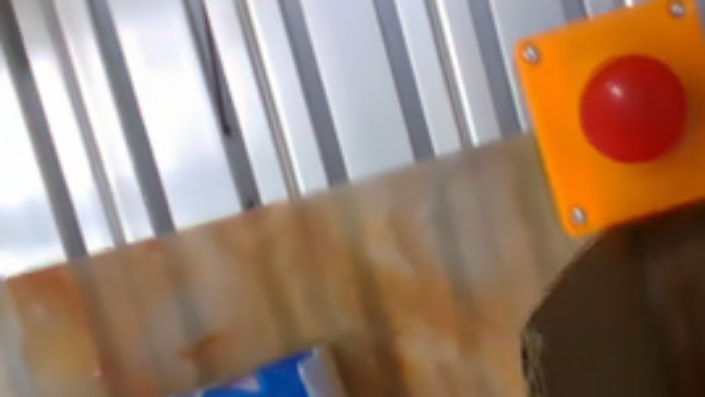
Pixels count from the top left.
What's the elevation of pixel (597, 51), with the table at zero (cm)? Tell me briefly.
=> Relative to the table, the height of pixel (597, 51) is 6.7 centimetres.
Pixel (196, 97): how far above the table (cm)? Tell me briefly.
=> Measured up from the table, pixel (196, 97) is at 0.0 centimetres.
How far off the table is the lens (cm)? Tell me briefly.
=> The lens's height over the table is 52.7 centimetres.
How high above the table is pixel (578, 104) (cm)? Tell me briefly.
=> Measured up from the table, pixel (578, 104) is at 6.8 centimetres.
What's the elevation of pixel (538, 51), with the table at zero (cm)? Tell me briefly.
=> Pixel (538, 51) is 6.2 centimetres above the table.
